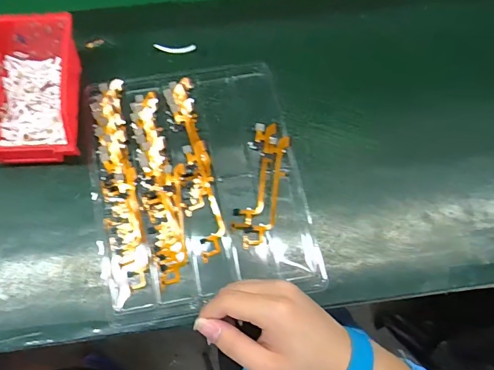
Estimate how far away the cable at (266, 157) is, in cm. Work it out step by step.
Edges: (269, 124), (246, 218)
True size ≈ 10.4 cm
Apparent size = √((269 - 246)² + (218 - 124)²) = 97 px
Focal length ≈ 400 px
Distance from the camera = focal length · true size / apparent size = 400 · 10.4 / 97 = 42.9 cm
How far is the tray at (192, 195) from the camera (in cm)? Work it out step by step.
Edges: (142, 77), (190, 316)
True size ≈ 26.3 cm
Apparent size = √((190 - 142)² + (316 - 77)²) = 244 px
Distance from the camera = focal length · true size / apparent size = 400 · 26.3 / 244 = 43.1 cm
